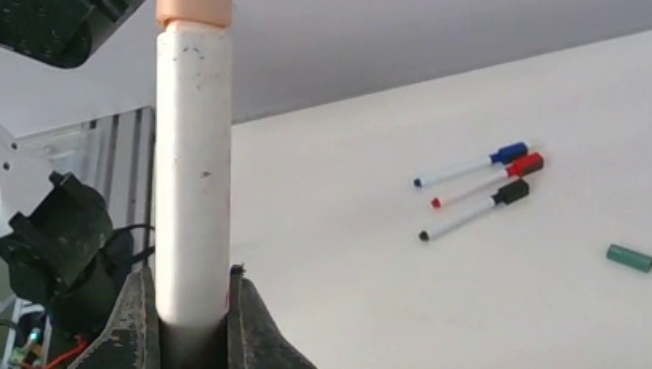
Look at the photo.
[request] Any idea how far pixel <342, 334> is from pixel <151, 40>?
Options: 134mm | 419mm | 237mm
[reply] 419mm
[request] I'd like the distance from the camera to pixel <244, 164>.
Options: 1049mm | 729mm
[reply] 729mm
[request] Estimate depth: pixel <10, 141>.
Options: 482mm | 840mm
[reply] 482mm
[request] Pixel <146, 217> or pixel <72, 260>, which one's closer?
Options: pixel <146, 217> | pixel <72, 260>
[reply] pixel <72, 260>
